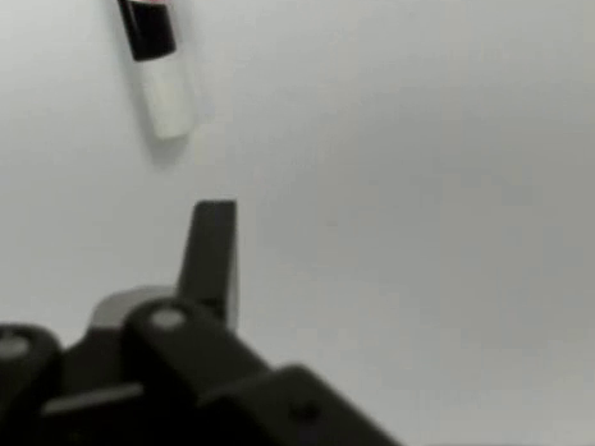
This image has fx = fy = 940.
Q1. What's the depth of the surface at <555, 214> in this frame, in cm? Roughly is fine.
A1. Roughly 32 centimetres.

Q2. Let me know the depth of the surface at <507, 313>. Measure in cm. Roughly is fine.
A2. I'd estimate 34 centimetres.

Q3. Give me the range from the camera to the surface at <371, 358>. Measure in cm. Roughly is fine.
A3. It's roughly 35 centimetres from the lens.

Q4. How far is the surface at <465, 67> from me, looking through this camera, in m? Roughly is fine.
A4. Roughly 0.30 metres from the viewpoint.

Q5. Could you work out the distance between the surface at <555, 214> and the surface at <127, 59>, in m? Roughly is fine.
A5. 0.15 metres or so.

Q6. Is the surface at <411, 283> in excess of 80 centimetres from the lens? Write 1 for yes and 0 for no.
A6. 0

